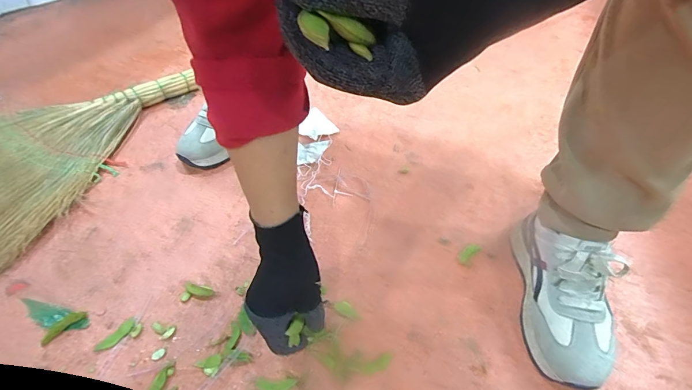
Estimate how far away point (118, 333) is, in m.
0.444
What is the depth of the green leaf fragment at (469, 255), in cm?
54.1
